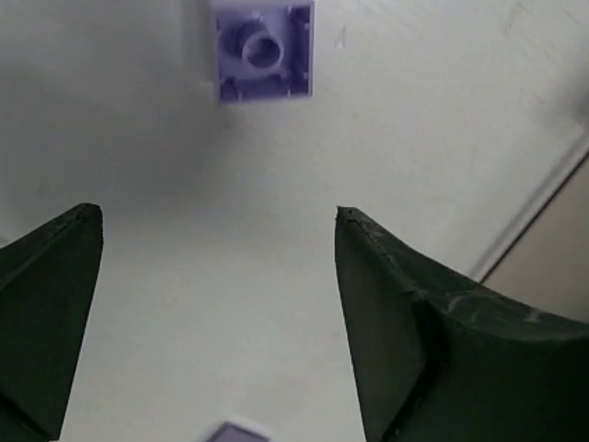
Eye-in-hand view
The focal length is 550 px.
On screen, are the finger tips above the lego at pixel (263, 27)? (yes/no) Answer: no
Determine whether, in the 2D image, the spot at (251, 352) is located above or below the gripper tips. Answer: below
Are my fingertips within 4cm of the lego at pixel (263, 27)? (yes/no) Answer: no
